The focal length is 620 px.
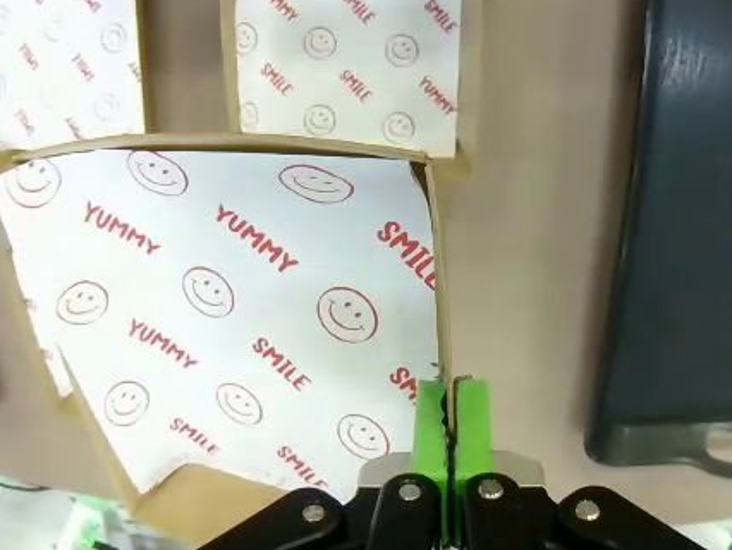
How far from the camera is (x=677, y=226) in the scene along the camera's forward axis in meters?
0.35

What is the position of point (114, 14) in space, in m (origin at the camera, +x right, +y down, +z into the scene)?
(-0.154, -0.151, 0.330)

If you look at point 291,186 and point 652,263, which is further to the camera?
point 652,263

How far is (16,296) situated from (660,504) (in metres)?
0.55

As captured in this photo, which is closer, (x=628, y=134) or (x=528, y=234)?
(x=628, y=134)

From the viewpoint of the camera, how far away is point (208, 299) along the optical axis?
16.1cm

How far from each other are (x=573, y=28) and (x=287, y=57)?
0.16m

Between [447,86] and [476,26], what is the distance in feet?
0.12

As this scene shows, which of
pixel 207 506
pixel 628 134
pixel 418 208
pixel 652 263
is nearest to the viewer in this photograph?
pixel 418 208

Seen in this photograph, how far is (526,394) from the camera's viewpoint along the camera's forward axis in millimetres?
421

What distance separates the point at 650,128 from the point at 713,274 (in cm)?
11.1

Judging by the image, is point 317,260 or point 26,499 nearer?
point 317,260

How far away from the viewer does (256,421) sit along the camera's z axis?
18.2 cm

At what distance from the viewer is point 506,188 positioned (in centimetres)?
35.5

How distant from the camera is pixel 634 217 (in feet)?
1.12

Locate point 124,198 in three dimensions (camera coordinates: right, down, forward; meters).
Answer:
(-0.063, -0.019, 0.153)

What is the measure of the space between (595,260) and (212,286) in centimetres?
27.8

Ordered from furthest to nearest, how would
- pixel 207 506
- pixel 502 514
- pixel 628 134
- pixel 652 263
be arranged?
1. pixel 652 263
2. pixel 628 134
3. pixel 207 506
4. pixel 502 514

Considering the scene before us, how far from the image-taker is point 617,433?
0.41 meters

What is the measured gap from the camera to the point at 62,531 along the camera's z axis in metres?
0.69

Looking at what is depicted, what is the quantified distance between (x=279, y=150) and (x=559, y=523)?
95 millimetres

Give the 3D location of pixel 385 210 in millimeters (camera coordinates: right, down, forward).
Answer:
(4, -14, 137)

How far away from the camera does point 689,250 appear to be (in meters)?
0.35
